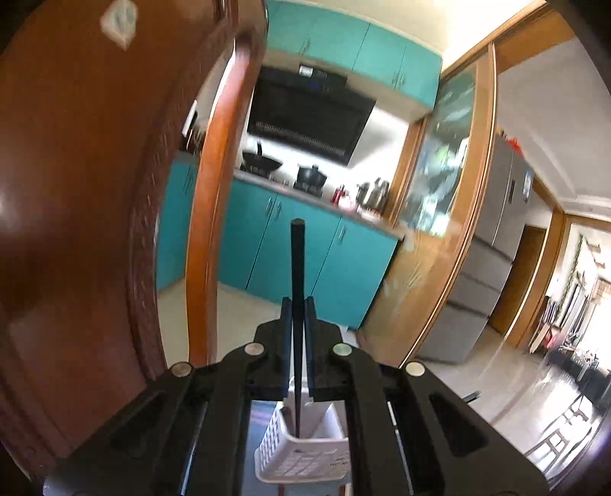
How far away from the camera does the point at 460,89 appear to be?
39.72 inches

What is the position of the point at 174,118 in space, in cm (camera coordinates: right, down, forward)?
(-8.6, -9.2, 13.3)

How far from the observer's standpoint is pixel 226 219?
4.789 ft

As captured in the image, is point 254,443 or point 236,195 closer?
point 254,443

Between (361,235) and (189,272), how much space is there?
130.7 centimetres

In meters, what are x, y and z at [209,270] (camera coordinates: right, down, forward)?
(-0.098, 0.026, 0.253)

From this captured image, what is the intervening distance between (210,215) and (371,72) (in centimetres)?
172.5

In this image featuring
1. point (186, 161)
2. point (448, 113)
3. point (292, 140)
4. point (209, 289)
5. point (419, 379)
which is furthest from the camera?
point (292, 140)

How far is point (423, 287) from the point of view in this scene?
1024 millimetres

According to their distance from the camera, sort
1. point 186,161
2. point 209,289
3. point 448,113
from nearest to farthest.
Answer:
point 209,289
point 186,161
point 448,113

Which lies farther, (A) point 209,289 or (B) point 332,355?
(A) point 209,289

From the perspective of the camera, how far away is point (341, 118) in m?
1.537

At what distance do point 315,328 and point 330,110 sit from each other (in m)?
1.779

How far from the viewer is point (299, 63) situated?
4.547ft

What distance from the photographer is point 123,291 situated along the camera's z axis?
0.124 metres

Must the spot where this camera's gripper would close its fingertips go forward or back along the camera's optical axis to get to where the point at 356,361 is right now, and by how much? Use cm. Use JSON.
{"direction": "back", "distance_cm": 5.7}

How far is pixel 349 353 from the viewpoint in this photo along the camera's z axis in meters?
0.078

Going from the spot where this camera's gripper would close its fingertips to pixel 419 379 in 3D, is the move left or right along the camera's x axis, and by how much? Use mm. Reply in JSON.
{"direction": "right", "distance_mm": 41}

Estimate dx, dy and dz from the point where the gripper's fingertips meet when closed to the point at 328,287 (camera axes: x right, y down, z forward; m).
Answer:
(0.215, 0.232, 1.394)

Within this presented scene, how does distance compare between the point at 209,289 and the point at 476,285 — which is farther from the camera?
the point at 476,285

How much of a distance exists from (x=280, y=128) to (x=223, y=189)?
5.558ft

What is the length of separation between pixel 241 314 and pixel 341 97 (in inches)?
63.55

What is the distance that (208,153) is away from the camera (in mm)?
220

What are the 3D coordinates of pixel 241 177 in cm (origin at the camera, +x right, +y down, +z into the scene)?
(-33.6, -43.5, 139.4)

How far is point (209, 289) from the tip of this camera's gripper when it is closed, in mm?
167

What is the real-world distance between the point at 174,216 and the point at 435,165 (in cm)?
157.7

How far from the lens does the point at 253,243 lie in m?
1.485
